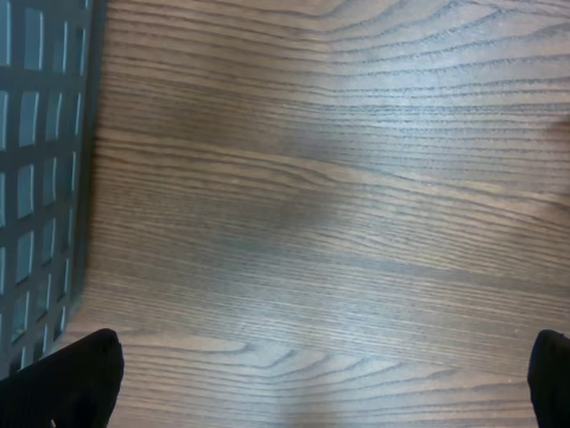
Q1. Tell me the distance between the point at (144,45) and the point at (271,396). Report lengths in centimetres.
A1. Somewhere around 29.9 centimetres.

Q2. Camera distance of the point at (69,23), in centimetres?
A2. It's about 22.3 centimetres away.

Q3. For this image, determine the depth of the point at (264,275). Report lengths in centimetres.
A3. Approximately 31.4 centimetres.

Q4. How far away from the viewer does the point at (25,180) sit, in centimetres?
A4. Its depth is about 21.0 centimetres.

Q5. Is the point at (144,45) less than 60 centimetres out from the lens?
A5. yes

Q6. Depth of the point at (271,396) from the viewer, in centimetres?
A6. Somewhere near 34.4 centimetres.

